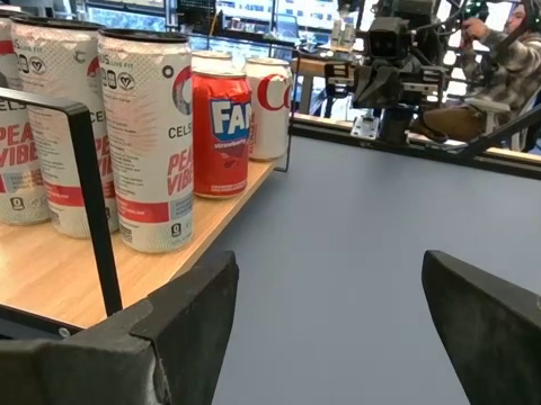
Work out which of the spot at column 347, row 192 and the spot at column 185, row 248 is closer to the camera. The spot at column 185, row 248
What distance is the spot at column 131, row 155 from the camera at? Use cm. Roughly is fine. About 27 centimeters
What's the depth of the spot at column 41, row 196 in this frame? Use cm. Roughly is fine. About 32 centimeters
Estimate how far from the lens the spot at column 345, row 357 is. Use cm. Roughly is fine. About 28 centimeters
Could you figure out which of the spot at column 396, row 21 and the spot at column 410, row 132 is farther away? The spot at column 410, row 132
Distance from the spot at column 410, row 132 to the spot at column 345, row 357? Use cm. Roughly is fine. About 60 centimeters
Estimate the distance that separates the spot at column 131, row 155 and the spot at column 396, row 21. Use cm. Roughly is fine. About 46 centimeters
